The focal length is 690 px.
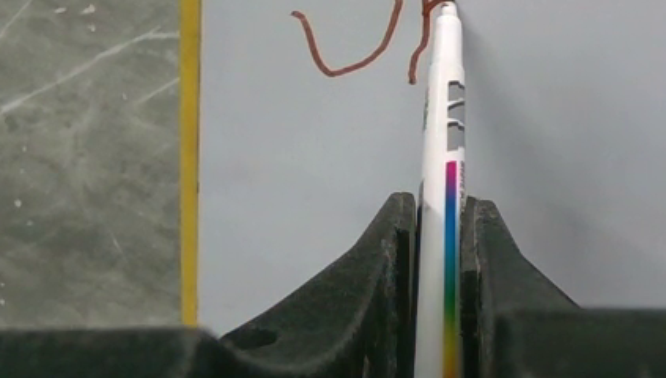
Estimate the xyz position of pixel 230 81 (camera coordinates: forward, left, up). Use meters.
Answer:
(0.233, 0.032, 0.036)

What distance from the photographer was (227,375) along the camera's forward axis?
0.04 m

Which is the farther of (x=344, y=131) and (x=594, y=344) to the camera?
(x=344, y=131)

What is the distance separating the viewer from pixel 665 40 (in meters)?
0.20

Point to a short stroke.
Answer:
(424, 33)

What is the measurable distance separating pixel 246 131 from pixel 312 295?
0.508 feet

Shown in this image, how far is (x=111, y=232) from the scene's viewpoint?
357 mm

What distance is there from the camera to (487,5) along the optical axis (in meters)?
0.20

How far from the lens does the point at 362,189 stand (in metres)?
0.26

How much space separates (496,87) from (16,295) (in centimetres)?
24.6

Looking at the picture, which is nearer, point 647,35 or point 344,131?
point 647,35

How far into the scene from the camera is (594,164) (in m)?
0.24

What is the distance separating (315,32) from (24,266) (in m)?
0.21

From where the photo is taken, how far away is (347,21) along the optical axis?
0.21m

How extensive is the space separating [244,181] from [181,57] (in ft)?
0.17

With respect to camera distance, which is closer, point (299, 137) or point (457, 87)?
point (457, 87)

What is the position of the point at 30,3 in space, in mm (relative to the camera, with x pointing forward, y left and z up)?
(374, 150, 95)

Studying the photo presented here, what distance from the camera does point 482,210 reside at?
5.33 inches

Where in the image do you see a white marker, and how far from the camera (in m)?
[444, 151], 0.153 m
